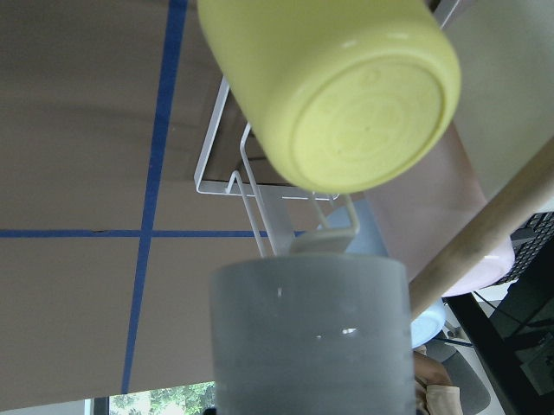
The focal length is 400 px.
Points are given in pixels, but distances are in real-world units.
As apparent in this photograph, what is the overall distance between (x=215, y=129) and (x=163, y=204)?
0.094 m

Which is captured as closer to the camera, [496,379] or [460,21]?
[460,21]

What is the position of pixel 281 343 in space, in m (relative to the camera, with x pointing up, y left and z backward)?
(-0.046, -0.001, -0.135)

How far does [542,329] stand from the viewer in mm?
571

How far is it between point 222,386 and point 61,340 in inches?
15.78

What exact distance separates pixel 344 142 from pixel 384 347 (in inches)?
2.76

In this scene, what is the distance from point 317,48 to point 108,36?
0.178 meters

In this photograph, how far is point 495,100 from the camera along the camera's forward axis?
163 mm

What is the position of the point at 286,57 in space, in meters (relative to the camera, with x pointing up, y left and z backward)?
(0.037, -0.002, -0.100)

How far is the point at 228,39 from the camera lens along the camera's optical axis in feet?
0.406

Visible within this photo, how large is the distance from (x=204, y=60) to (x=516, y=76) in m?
0.173

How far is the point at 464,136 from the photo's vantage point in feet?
0.602

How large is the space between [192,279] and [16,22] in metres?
0.288

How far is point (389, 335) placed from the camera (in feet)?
0.441

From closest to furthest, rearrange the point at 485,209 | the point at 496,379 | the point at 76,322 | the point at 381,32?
1. the point at 381,32
2. the point at 485,209
3. the point at 76,322
4. the point at 496,379

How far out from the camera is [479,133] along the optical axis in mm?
173

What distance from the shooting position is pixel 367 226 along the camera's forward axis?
242 mm

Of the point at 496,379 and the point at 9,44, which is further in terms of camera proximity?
the point at 496,379

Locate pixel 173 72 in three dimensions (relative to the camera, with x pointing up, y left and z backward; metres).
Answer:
(0.085, 0.066, -0.252)

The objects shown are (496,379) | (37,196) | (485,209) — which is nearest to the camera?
(485,209)

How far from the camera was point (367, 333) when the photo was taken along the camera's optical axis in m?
0.132

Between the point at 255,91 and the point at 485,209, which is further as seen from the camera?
the point at 485,209

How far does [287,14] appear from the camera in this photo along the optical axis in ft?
0.339
